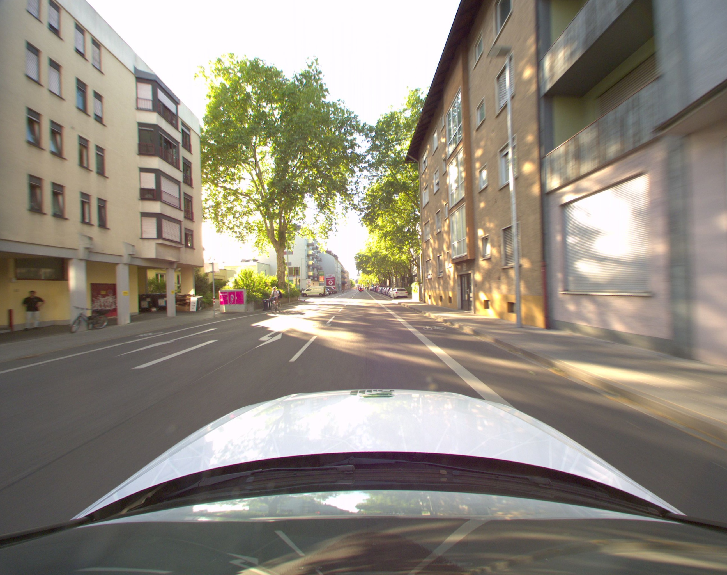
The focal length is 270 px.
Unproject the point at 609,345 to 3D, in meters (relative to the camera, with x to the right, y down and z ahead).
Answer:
(4.96, 1.20, 5.59)

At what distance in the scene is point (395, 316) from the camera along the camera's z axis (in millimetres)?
13230

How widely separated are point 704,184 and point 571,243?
2.95 metres

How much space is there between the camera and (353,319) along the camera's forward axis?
12.8 m

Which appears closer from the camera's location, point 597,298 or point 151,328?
point 597,298

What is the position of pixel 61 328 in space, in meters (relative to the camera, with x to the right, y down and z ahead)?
(-14.56, 1.99, 12.88)

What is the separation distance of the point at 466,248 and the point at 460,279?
8.57 feet

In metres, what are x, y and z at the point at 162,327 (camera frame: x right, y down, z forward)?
(-10.05, 2.00, 13.27)

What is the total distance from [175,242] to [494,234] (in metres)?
18.9

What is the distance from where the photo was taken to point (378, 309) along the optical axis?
17.7 metres

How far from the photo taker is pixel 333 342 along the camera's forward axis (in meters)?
7.46

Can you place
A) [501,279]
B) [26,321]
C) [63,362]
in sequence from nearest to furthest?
[63,362], [501,279], [26,321]

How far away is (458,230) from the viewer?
1423 cm

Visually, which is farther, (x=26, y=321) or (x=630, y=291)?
(x=26, y=321)

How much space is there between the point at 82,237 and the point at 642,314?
20133 mm

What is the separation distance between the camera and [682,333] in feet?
15.2

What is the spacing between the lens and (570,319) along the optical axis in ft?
23.7

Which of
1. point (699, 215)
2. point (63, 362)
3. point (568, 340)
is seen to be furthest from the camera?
point (63, 362)

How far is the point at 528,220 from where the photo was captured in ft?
28.5

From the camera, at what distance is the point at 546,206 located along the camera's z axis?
789 centimetres

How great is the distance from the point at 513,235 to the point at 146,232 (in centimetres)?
1952

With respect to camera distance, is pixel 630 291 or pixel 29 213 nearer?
pixel 630 291

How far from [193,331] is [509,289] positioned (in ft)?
40.8
